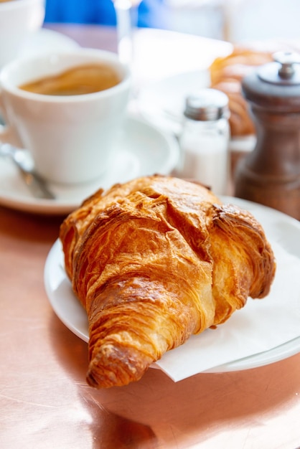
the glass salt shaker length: 0.085 meters.
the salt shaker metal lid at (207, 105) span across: 0.033 meters.
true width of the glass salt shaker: 0.040 meters.
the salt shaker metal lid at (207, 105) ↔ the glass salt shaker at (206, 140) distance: 0.036 meters.
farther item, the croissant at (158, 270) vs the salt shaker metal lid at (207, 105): The salt shaker metal lid.
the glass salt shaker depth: 0.761 meters.
